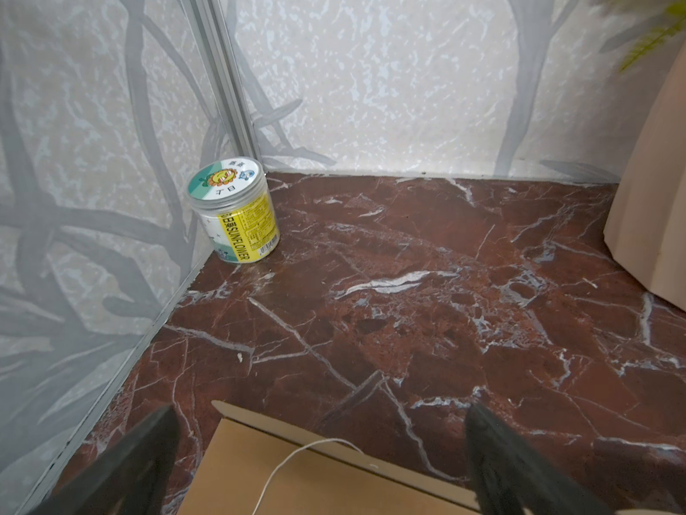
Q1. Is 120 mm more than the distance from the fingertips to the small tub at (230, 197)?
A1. No.

